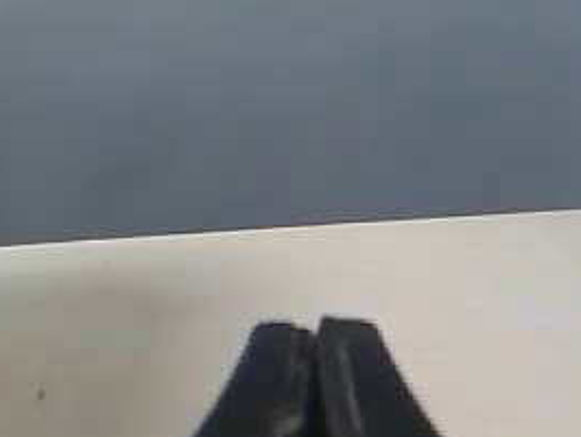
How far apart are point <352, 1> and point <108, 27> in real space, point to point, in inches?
I get 8.8 inches.
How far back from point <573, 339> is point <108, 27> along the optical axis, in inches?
Roughly 15.4 inches.
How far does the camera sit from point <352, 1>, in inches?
Depth: 38.0 inches.
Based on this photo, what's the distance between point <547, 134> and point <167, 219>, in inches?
Around 14.8 inches.
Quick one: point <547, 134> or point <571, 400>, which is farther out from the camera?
Point <547, 134> lies farther out.
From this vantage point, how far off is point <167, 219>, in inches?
41.4 inches, roughly.
